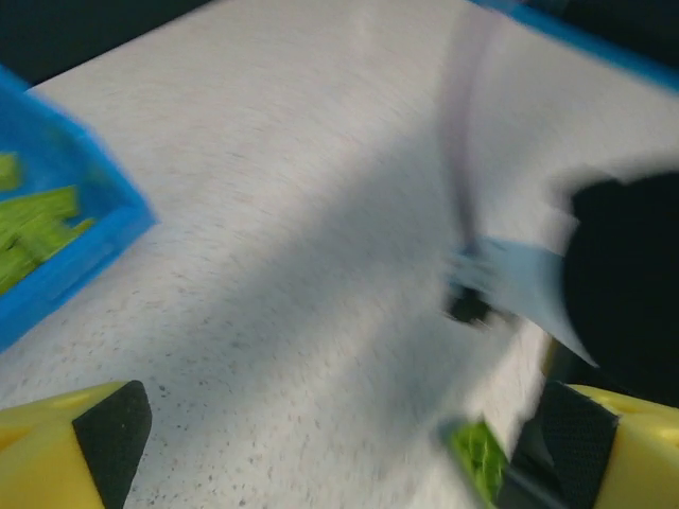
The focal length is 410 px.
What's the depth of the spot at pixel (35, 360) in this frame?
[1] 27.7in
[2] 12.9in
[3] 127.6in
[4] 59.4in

2

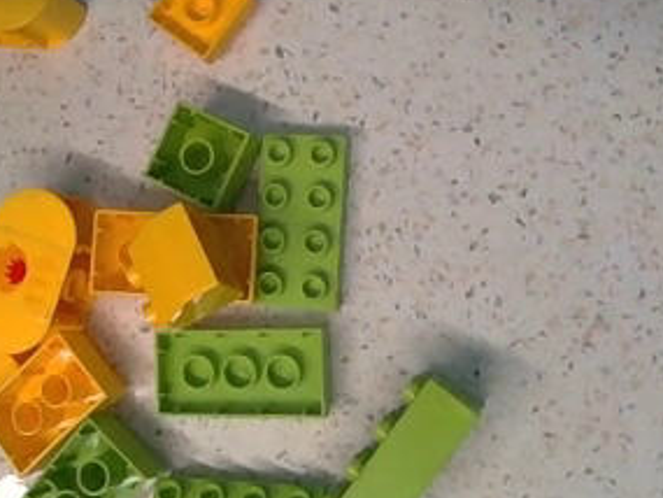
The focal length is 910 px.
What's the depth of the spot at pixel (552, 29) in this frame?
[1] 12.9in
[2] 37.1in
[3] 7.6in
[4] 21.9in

1

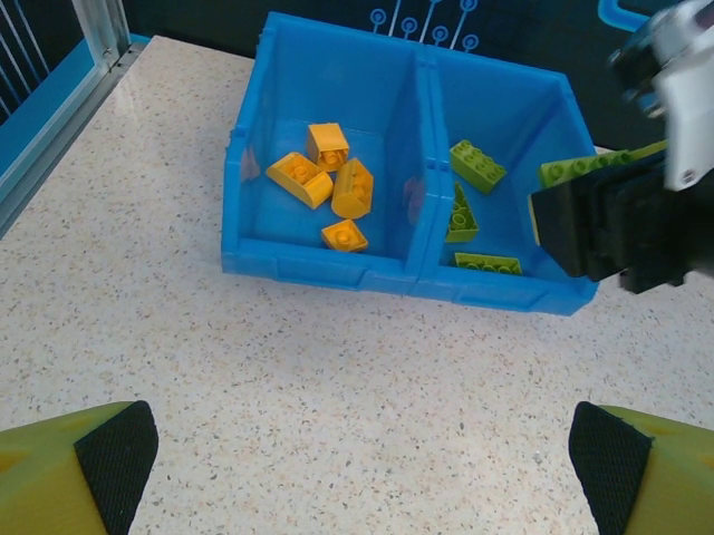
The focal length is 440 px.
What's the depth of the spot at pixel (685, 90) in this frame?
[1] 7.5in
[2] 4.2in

1

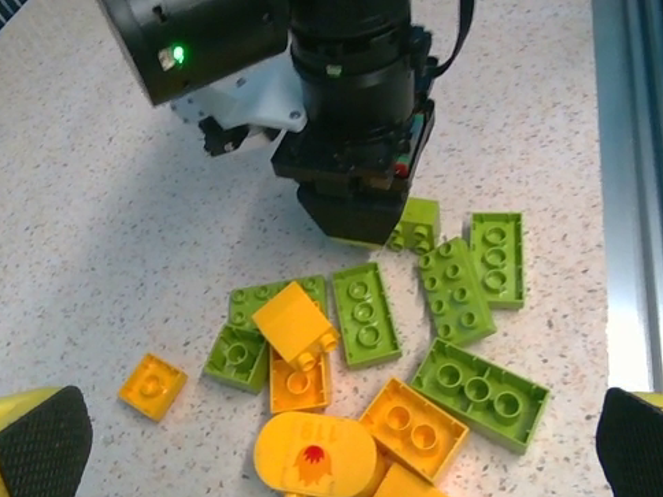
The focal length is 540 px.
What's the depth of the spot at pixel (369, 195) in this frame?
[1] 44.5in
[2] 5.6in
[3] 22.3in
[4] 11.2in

4

